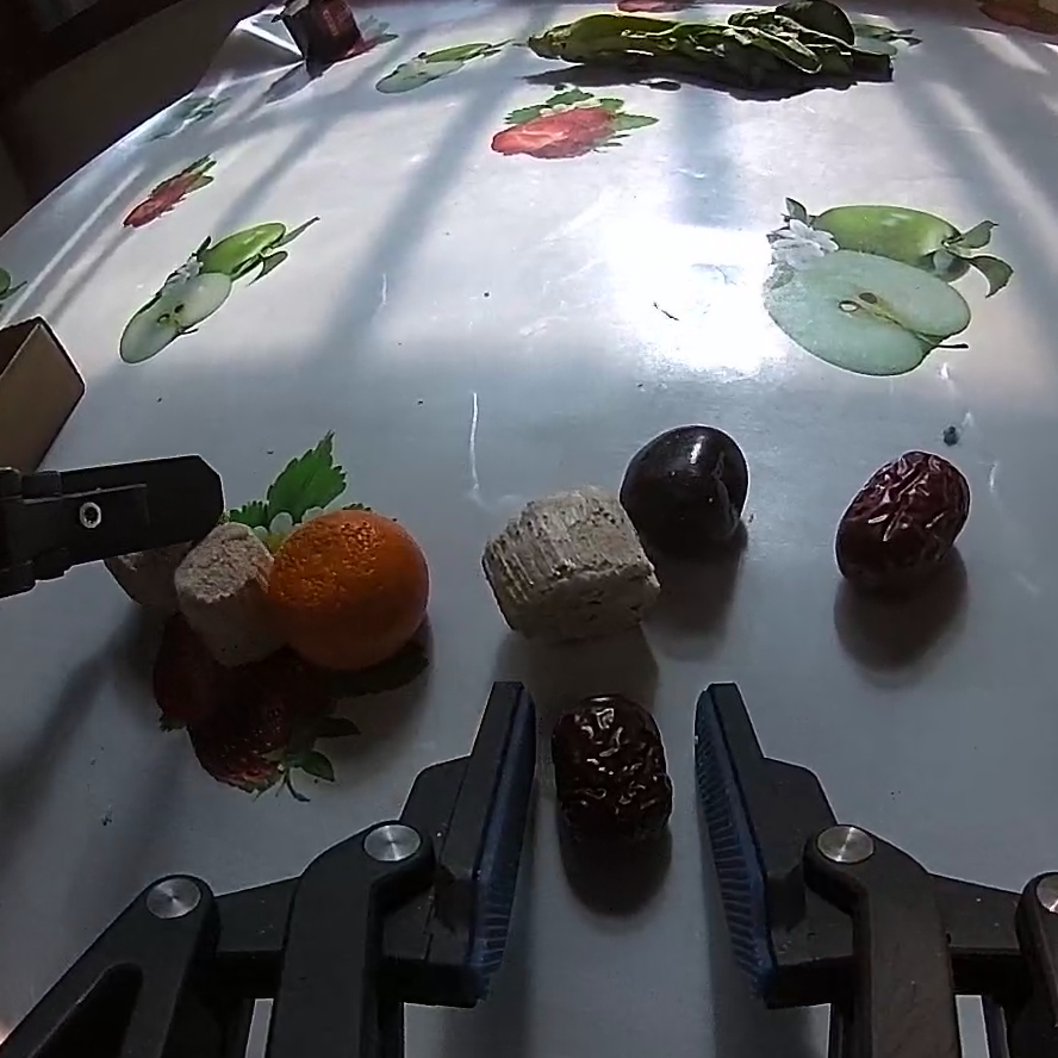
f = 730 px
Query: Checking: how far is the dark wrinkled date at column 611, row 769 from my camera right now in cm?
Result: 11.1 centimetres.
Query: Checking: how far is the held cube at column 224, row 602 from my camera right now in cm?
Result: 13.5 centimetres.
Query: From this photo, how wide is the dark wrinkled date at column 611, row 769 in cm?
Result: 1.8 centimetres.
